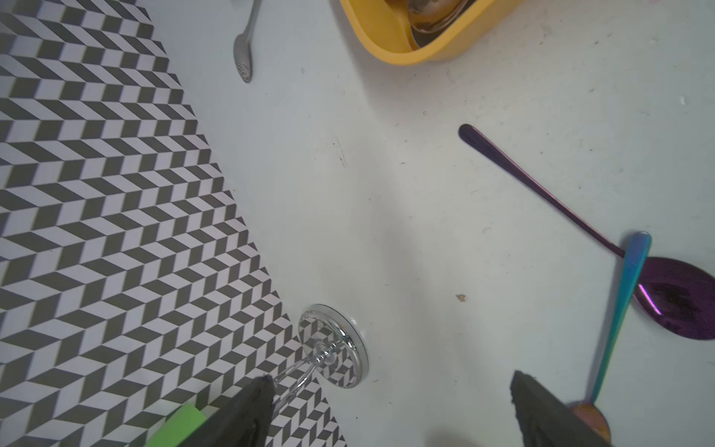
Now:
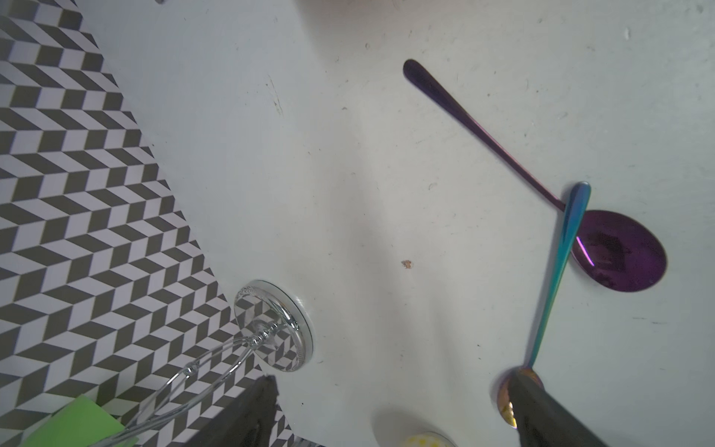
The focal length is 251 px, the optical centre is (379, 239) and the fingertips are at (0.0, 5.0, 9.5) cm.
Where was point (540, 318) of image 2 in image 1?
[601, 357]
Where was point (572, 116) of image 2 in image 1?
[628, 172]
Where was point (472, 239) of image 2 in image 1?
[527, 278]
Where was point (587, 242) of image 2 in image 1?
[651, 290]
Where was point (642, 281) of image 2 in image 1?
[711, 331]
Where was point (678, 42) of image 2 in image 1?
out of view
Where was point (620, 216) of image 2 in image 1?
[684, 265]
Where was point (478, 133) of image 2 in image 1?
[532, 186]
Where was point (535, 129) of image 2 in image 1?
[589, 183]
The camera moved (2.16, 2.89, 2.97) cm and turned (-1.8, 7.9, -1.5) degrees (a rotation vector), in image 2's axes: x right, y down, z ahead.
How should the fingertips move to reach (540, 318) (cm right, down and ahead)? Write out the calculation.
Same point in image 1: (601, 357)
Lens distortion: small, but non-square pixels can throw off triangulation
Depth by eye ≈ 21.3 cm
Right of the camera ≈ 13.5 cm
Down from the camera ≈ 6.2 cm
From the fingertips = (right, down, depth) − fingertips = (13.5, 6.2, 21.3) − (0.0, 5.0, 9.5) = (13.5, 1.2, 11.8) cm
Between the fingers? no
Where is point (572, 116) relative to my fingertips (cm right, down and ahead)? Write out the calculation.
Same point in image 1: (628, 172)
Lens distortion: small
Corrected for the turn = (628, 172) rotated by (1.8, -7.9, 1.5) degrees = (570, 177)
Shift in y = 177 − 116 = 61 px
Pixels from centre = 177 − 239 = -62 px
Depth = (focal length × move down − pixels from centre × move ahead) ÷ shift = (251 × 2.89 − (-62) × 2.97) ÷ 61 = (725.39 − (-184.14)) ÷ 61 = 909.53 ÷ 61 = 14.9 cm
Right of the camera ≈ 11.4 cm
Down from the camera ≈ -6.9 cm
From the fingertips = (right, down, depth) − fingertips = (11.4, -6.9, 14.9) − (0.0, 5.0, 9.5) = (11.4, -11.9, 5.4) cm
Between the fingers? no
